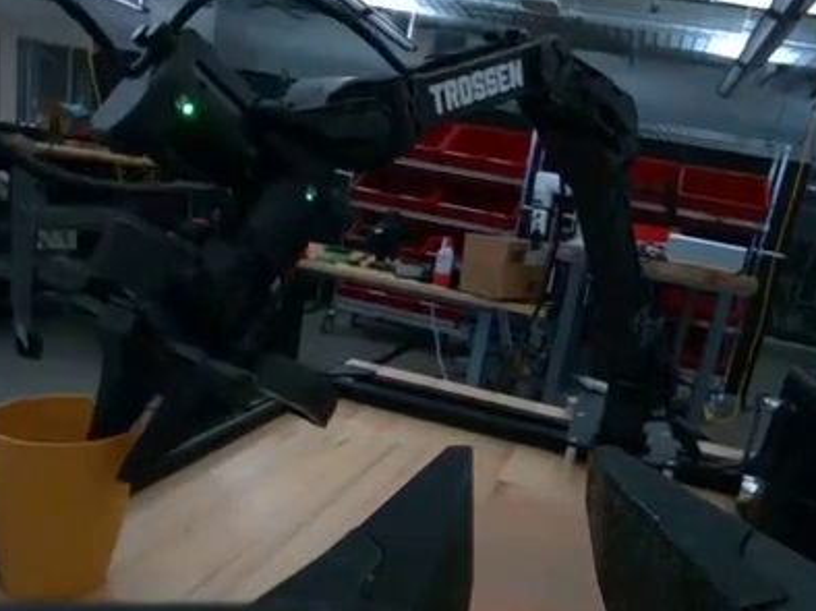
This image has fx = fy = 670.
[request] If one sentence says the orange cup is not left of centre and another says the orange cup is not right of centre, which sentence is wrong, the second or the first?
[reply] the first
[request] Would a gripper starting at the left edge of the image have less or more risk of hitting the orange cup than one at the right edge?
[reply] more
